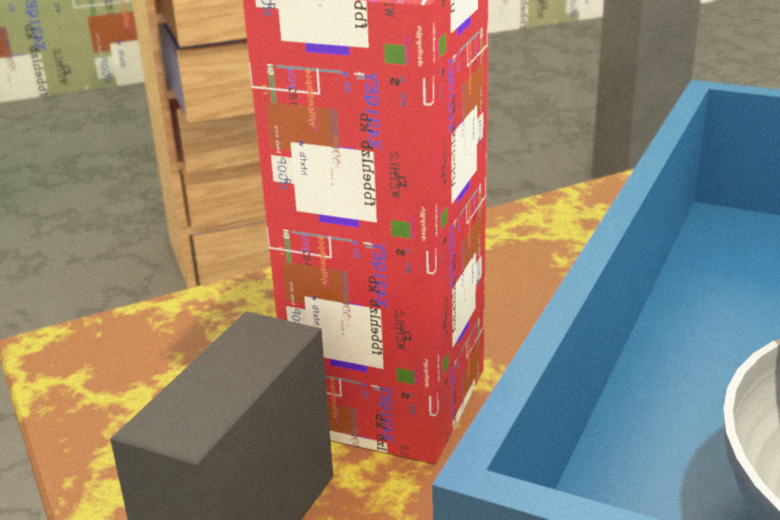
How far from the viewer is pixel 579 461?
407 millimetres

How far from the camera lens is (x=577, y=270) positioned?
39.9 centimetres

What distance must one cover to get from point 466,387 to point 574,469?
2.47 inches

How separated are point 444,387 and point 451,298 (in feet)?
0.124

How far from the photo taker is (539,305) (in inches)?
20.40

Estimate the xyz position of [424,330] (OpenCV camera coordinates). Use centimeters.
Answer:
(1.3, 2.7, 38.2)

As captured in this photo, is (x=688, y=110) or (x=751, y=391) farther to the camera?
(x=688, y=110)

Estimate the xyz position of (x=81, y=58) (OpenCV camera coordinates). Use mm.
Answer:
(-891, -583, 2892)

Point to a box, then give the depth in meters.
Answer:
(233, 431), 0.325 meters

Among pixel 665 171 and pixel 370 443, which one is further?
pixel 665 171

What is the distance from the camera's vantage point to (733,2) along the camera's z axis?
3.522 m

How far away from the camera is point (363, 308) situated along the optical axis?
38.7 centimetres

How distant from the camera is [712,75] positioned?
286.1 cm

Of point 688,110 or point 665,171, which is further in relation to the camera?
point 688,110

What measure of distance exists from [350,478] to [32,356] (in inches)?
7.32

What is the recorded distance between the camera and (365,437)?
0.419 meters

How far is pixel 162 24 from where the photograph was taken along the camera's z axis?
1709mm

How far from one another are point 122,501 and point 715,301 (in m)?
0.304
